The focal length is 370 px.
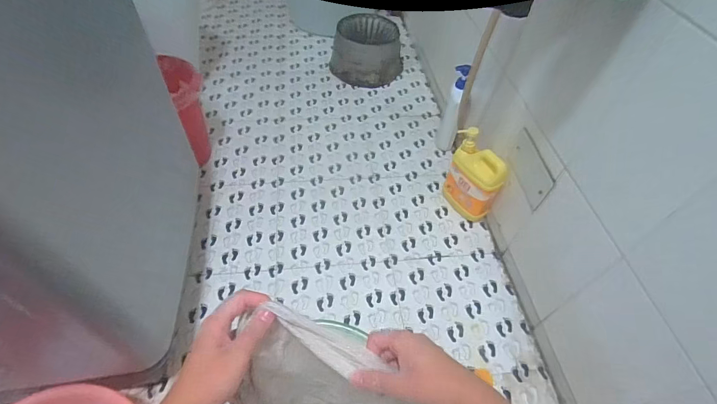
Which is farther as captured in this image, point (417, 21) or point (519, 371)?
point (417, 21)

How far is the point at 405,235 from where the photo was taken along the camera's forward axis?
3.385ft

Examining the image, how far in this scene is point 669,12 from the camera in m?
0.506

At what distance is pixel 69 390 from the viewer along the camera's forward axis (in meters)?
0.675

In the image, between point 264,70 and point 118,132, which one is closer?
point 118,132

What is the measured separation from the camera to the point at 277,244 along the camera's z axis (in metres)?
0.989

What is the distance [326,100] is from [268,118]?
0.233 m

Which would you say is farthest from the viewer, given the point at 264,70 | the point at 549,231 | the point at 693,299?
the point at 264,70

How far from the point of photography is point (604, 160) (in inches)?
25.30

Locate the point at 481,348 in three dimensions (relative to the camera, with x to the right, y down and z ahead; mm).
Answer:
(281, 334, 846)

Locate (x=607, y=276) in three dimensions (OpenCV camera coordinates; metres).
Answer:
(0.436, 0.130, 0.657)

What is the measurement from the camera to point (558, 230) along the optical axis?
2.513 ft

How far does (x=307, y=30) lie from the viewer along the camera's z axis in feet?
5.482

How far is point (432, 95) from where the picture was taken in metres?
1.405

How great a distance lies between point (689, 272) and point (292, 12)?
1.677 meters

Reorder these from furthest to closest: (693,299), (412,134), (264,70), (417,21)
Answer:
(417,21) > (264,70) > (412,134) > (693,299)

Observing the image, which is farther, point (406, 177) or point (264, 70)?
point (264, 70)

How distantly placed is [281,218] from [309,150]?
10.92 inches

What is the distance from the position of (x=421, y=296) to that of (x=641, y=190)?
0.512 meters

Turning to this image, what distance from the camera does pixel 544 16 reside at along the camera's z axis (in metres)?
0.773

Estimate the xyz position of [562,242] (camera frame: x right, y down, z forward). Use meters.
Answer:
(0.413, 0.082, 0.757)

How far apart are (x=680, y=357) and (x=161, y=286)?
86.4cm

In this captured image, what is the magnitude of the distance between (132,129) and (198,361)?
469mm
